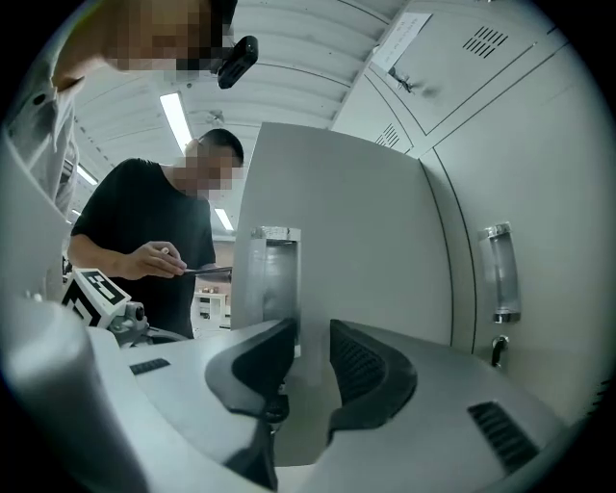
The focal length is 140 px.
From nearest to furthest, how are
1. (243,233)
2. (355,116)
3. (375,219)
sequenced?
(243,233) → (375,219) → (355,116)

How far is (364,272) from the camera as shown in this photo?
126 millimetres

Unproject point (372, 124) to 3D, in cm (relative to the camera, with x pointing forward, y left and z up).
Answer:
(30.3, -16.6, 33.1)

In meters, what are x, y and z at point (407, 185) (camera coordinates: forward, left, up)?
(0.157, -0.125, 0.081)

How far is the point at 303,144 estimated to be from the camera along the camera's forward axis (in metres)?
0.143

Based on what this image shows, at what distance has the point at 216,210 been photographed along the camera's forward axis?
2.661 m

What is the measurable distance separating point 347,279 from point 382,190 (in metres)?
0.107

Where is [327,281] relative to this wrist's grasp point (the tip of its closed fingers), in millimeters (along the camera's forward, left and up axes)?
(14, -22, 25)

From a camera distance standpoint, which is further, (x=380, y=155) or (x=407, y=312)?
(x=380, y=155)

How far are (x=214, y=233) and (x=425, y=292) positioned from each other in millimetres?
5337

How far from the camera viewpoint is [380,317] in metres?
0.123

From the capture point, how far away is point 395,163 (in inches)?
6.34

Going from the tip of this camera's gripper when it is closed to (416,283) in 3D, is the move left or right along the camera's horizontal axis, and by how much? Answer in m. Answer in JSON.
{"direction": "right", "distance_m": 0.123}

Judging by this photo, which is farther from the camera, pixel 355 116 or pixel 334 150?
pixel 355 116

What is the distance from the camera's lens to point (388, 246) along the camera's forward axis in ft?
0.444

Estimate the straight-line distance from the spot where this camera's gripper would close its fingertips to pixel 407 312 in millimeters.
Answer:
113

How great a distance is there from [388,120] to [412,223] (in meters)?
0.289

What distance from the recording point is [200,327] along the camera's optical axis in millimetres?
3121

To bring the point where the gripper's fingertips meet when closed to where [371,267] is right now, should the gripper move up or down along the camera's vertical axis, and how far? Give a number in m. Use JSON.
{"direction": "up", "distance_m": 0.036}

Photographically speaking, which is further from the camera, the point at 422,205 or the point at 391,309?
the point at 422,205

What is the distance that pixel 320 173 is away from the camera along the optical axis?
13.7 cm

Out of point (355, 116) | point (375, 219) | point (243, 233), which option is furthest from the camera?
point (355, 116)

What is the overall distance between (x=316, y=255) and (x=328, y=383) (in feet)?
0.385

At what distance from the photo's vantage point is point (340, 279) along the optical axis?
12.1cm

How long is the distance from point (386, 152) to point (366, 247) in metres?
0.142

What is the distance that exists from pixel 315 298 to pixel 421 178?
22.5 cm

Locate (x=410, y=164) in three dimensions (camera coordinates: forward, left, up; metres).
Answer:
(0.178, -0.153, 0.128)
